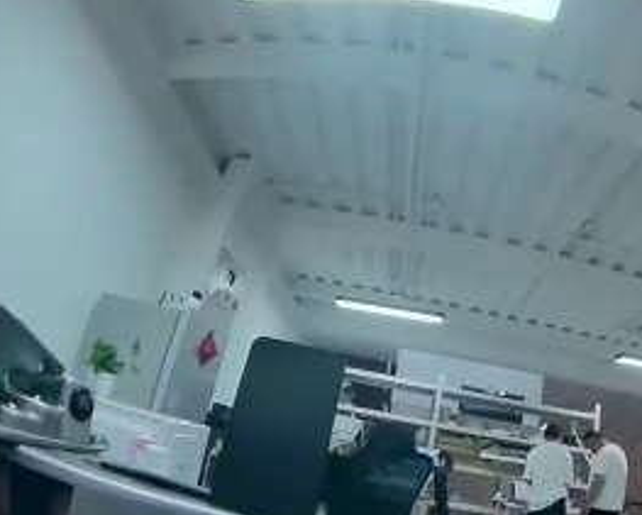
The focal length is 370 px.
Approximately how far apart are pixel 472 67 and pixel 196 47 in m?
1.544

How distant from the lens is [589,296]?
3059 millimetres

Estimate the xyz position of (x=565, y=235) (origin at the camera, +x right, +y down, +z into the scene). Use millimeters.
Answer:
(1877, -267, 2543)

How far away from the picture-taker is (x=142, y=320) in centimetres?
178.1

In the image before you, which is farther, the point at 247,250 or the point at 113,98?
the point at 247,250

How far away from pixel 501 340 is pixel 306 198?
2806 millimetres

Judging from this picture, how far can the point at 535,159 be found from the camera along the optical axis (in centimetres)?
211.6

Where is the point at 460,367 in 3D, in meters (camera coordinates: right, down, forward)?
(1.633, 1.264, 4.005)

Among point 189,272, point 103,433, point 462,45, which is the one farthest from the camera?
point 189,272

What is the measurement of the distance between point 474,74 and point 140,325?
203.4 cm

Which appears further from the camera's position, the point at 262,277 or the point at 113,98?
the point at 262,277

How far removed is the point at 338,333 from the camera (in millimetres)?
4590

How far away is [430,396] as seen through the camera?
3.991m

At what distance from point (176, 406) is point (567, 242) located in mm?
2972

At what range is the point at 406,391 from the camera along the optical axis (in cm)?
407.3

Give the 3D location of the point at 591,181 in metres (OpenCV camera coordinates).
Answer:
(1.695, -0.594, 2.038)

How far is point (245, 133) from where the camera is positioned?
2.801m

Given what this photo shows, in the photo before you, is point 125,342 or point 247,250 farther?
point 247,250

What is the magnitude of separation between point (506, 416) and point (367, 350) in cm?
189.3

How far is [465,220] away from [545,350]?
230.3 cm

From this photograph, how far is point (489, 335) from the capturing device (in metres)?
4.073

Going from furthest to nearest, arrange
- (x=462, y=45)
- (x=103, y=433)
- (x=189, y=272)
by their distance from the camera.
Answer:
1. (x=189, y=272)
2. (x=462, y=45)
3. (x=103, y=433)

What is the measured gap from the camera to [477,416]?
3663 mm
